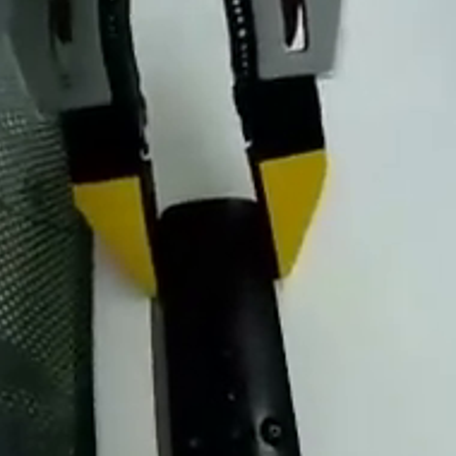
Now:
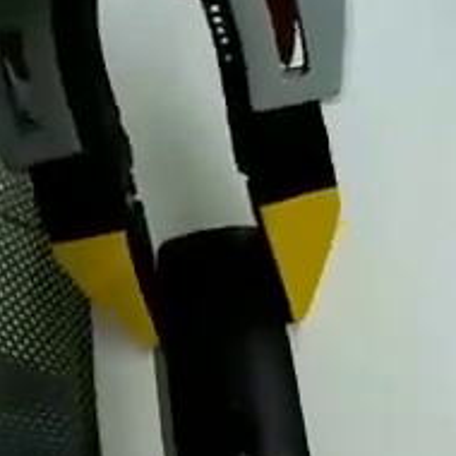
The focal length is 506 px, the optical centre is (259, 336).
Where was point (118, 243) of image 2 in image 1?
[132, 187]
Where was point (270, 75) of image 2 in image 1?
[275, 49]
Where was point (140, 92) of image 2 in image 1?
[150, 79]
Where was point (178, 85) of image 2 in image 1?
[186, 75]
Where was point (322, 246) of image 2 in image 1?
[309, 204]
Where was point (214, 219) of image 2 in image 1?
[213, 190]
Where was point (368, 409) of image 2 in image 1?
[348, 364]
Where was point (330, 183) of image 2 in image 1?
[319, 146]
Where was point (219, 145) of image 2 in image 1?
[223, 128]
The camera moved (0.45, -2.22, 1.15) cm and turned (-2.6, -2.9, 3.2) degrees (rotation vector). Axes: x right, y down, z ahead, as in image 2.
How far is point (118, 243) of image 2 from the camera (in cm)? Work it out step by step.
In image 1: (132, 187)
Lens distortion: too large to triangulate
Depth by eye ~ 13.0 cm
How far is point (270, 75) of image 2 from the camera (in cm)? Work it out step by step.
In image 1: (275, 49)
Lens distortion: too large to triangulate
Depth by eye ~ 10.7 cm
